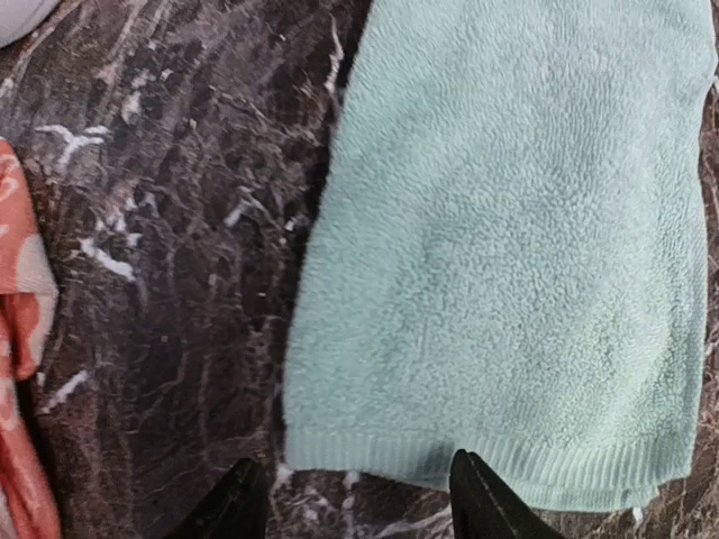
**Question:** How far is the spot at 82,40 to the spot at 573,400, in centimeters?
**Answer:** roughly 28.7 cm

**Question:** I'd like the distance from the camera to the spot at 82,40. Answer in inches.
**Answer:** Looks like 6.3 in.

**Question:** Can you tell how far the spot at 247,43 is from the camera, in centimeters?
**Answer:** 13.8 cm or so.

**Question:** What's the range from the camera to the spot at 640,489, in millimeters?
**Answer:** Somewhere near 78 mm.

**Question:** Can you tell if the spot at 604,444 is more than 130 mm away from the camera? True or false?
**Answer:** false

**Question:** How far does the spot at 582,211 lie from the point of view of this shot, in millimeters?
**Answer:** Roughly 89 mm from the viewpoint.

